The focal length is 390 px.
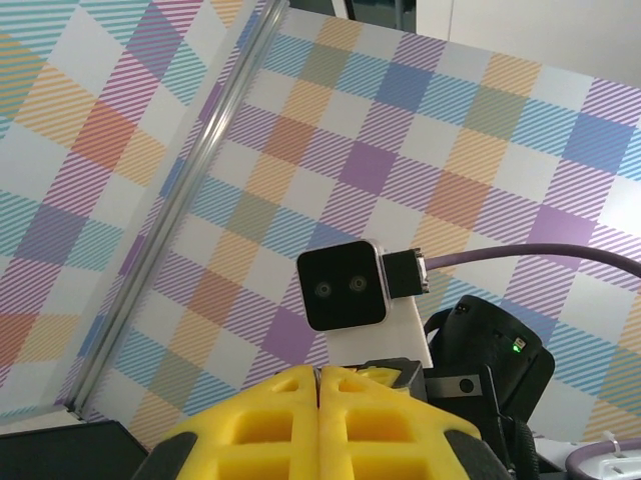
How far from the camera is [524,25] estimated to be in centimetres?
182.1

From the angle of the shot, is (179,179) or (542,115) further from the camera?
(179,179)

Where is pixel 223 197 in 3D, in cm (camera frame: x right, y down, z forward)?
(-18.9, -9.1, 81.6)

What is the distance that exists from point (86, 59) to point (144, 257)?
38.2cm

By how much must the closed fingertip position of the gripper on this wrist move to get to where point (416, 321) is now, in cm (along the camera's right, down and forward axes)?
(4.8, 0.3, 9.6)

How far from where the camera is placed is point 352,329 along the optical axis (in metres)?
0.198

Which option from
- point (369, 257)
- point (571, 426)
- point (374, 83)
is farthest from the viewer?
point (374, 83)

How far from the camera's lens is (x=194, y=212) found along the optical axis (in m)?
0.825

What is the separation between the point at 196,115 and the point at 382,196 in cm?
41.2

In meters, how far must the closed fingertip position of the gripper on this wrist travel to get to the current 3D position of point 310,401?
0.020

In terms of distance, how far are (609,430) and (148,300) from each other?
0.832 meters

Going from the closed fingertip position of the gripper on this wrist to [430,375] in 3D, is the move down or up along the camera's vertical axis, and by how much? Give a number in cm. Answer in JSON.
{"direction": "down", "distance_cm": 2.7}

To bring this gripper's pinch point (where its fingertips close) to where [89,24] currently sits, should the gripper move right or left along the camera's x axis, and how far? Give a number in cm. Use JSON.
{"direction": "left", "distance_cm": 31.2}

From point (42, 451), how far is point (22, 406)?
25.3 cm

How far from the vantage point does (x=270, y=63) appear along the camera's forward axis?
33.35 inches

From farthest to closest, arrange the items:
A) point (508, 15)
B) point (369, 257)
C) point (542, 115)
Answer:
point (508, 15)
point (542, 115)
point (369, 257)

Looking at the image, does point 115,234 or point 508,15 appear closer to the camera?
point 115,234

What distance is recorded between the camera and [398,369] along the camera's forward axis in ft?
0.517

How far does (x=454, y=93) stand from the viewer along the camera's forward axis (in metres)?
0.740

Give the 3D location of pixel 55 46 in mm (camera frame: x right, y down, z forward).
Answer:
(-340, -256, 510)

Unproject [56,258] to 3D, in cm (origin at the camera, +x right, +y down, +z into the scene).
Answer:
(-41.9, 2.8, 63.2)

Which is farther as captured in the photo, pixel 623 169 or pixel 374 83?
pixel 374 83

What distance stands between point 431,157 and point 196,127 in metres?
0.477

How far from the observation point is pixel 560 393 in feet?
1.997

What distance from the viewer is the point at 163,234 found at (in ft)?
2.629

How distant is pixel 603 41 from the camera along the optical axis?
1764 mm

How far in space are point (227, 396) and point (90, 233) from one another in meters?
0.383
